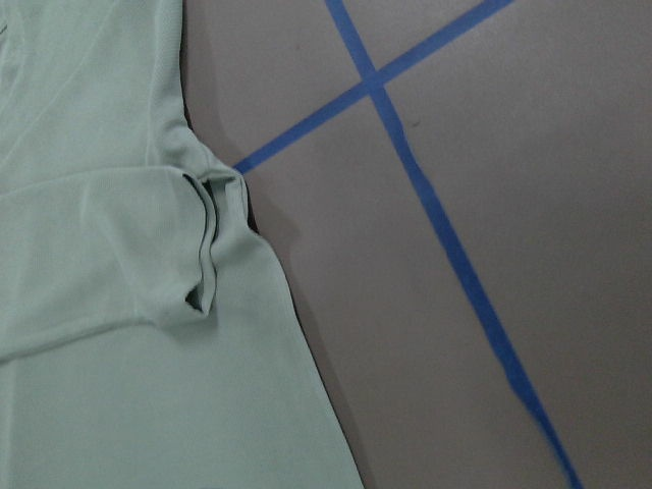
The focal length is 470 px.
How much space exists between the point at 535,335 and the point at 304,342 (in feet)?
0.422

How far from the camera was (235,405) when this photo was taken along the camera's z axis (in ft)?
1.003

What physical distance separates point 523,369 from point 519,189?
9.1cm

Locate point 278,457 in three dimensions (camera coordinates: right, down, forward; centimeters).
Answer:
(-3.0, 13.2, 28.9)

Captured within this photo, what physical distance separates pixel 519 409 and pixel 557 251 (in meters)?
0.082

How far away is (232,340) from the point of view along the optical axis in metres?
0.310

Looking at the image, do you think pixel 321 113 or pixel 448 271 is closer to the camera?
pixel 448 271

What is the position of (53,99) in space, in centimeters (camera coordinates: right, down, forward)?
(-23.9, -12.6, 41.1)

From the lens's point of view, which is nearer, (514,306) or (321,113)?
(514,306)

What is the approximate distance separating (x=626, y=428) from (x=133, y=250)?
31.0 cm

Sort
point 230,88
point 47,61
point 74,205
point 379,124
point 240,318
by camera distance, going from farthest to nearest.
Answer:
1. point 47,61
2. point 74,205
3. point 230,88
4. point 240,318
5. point 379,124

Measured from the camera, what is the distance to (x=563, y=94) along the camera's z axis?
23.9 cm

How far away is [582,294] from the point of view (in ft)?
0.750

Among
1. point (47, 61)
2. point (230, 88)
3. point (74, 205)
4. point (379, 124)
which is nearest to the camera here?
point (379, 124)

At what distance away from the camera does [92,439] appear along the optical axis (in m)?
0.359

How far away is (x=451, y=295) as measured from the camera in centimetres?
25.5

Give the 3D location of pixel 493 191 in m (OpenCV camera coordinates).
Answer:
(0.088, -0.028, 0.250)

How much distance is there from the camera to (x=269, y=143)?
312 millimetres

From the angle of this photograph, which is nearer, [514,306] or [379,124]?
[514,306]

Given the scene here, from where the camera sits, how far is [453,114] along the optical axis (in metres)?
0.262

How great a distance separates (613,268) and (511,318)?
0.172 feet

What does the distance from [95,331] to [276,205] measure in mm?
183

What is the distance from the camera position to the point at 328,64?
0.299m
